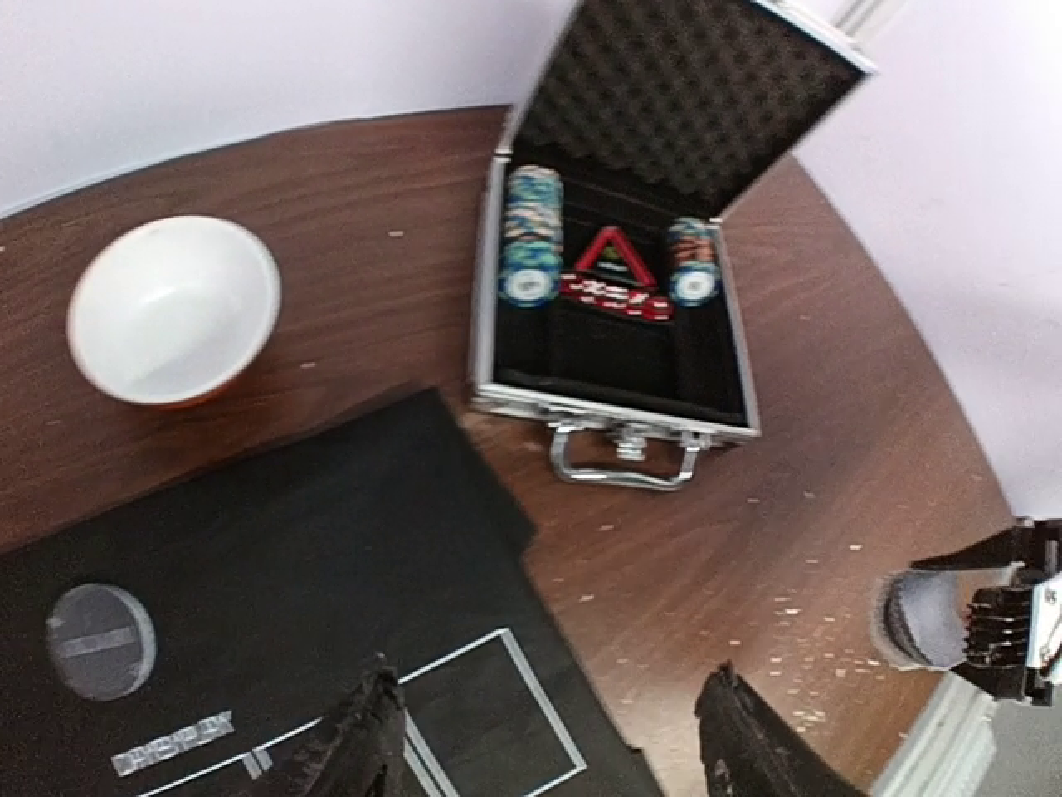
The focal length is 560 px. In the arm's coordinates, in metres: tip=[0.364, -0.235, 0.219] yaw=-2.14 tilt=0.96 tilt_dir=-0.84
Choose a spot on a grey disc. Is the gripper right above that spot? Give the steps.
Grey disc: pixel (102, 631)
Going straight down, the gripper lands at: (415, 682)
Error right in the image ≈ -0.169 m
Error up in the image ≈ -0.001 m
Image right, in the arm's axes = (cos(yaw), sin(yaw)) = (cos(-2.14), sin(-2.14)) = (-0.539, -0.842)
Image up, in the arm's axes = (-sin(yaw), cos(yaw)) = (0.842, -0.539)
Move = error right * image right + error up * image up = -0.169 * (-0.539, -0.842) + (-0.001) * (0.842, -0.539) = (0.090, 0.143) m
Target = tip + move = (0.364, -0.235) + (0.090, 0.143) = (0.454, -0.092) m
Distance to move = sqrt(0.090^2 + 0.143^2) = 0.169 m
Lined up (within 0.02 m)? 0.169 >= 0.02, so no
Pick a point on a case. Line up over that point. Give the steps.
Case: pixel (666, 103)
Going straight down, the gripper lands at: (415, 682)
Error right in the image ≈ 0.115 m
Error up in the image ≈ 0.369 m
Image right, in the arm's axes = (cos(yaw), sin(yaw)) = (cos(-2.14), sin(-2.14)) = (-0.539, -0.842)
Image up, in the arm's axes = (-sin(yaw), cos(yaw)) = (0.842, -0.539)
Move = error right * image right + error up * image up = 0.115 * (-0.539, -0.842) + 0.369 * (0.842, -0.539) = (0.249, -0.296) m
Target = tip + move = (0.364, -0.235) + (0.249, -0.296) = (0.613, -0.531) m
Distance to move = sqrt(0.249^2 + (-0.296)^2) = 0.387 m
Lined up before the move (within 0.02 m)? 0.387 >= 0.02, so no
